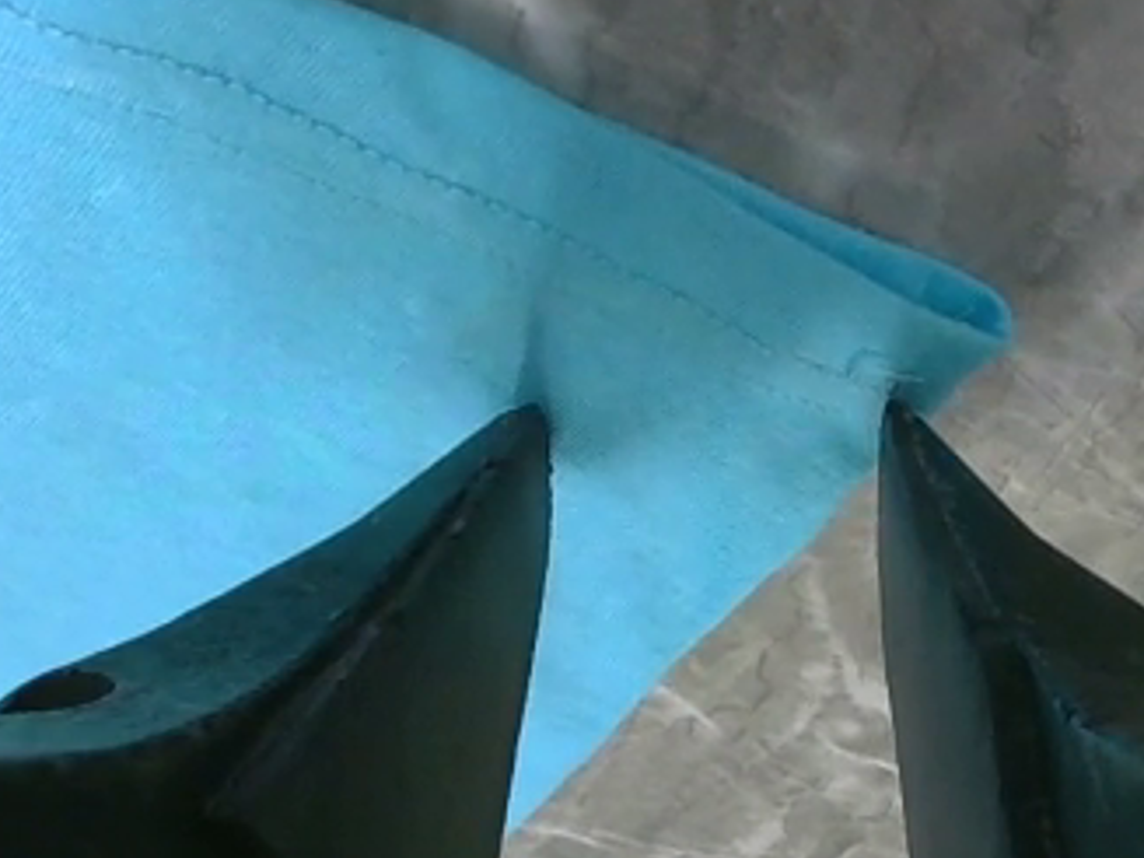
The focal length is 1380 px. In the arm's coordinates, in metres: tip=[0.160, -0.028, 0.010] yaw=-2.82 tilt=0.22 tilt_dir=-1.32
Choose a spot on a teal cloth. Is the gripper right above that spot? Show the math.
Teal cloth: pixel (68, 260)
Going straight down, the gripper lands at: (710, 436)
Offset right in the image ≈ -0.060 m
Offset up in the image ≈ 0.028 m
Image right, in the arm's axes = (cos(yaw), sin(yaw)) = (cos(-2.82), sin(-2.82)) = (-0.949, -0.316)
Image up, in the arm's axes = (-sin(yaw), cos(yaw)) = (0.316, -0.949)
Move = offset right * image right + offset up * image up = -0.060 * (-0.949, -0.316) + 0.028 * (0.316, -0.949) = (0.066, -0.008) m
Goal = tip + move = (0.160, -0.028) + (0.066, -0.008) = (0.226, -0.036) m
Distance to move = sqrt(0.066^2 + (-0.008)^2) = 0.066 m
Lined up (within 0.02 m)? 0.066 >= 0.02, so no
